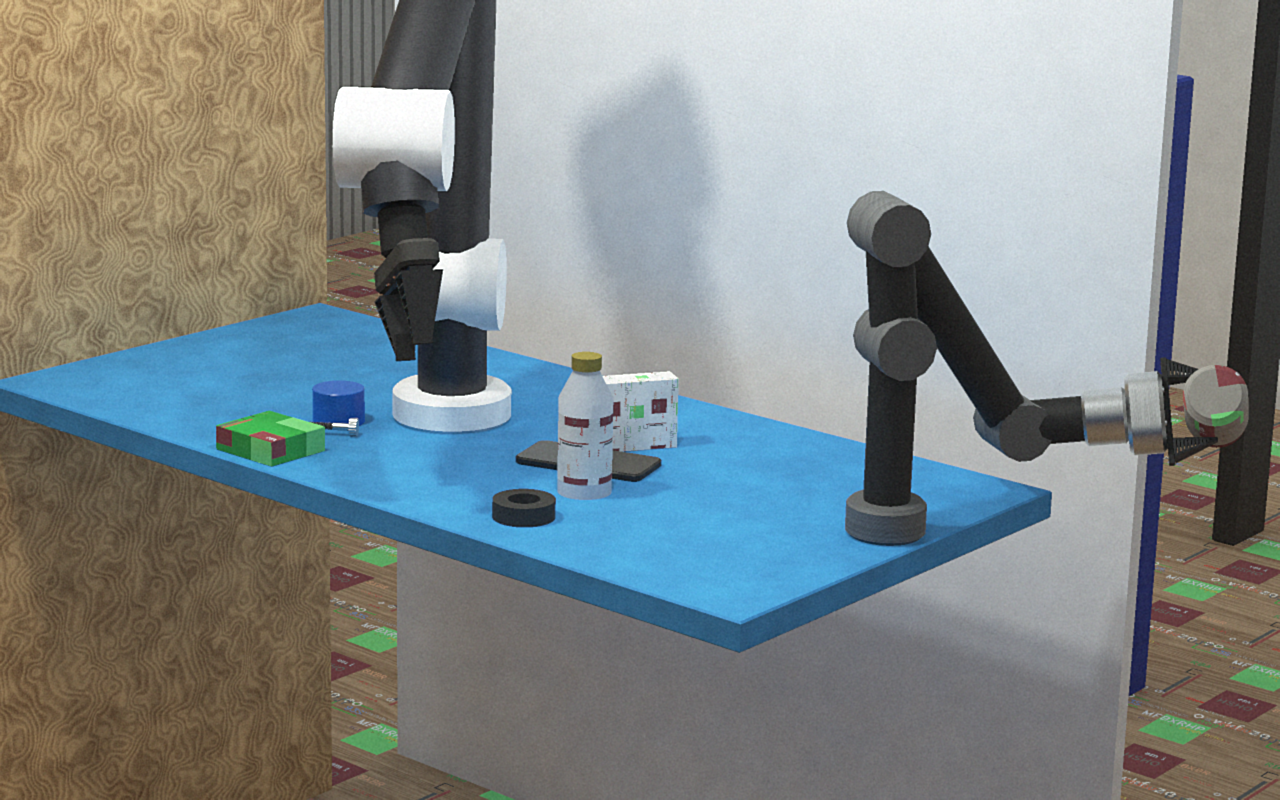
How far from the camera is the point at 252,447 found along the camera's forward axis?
109.98 inches

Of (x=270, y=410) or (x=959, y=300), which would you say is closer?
(x=959, y=300)

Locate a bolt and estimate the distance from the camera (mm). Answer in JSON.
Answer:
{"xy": [343, 426], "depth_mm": 2883}

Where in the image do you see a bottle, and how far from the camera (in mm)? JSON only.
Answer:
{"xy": [585, 431], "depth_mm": 2682}

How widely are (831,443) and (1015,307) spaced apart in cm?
24.9

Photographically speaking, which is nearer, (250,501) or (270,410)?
(270,410)

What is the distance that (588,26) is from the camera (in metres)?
3.244

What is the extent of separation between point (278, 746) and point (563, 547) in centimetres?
108.3

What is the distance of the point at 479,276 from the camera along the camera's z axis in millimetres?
2869

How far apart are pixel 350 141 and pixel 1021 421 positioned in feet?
2.340

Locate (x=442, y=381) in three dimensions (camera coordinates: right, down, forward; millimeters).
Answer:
(-211, -20, 2912)

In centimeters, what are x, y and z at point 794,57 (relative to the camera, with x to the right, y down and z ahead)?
(17.3, -38.3, 305.5)

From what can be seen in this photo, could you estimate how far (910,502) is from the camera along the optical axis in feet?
8.554

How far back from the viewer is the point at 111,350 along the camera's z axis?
3179 mm

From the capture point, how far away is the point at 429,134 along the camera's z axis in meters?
2.624

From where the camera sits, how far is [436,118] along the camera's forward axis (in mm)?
2627

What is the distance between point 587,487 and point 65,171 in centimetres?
78.4

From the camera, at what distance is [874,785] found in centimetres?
319.5
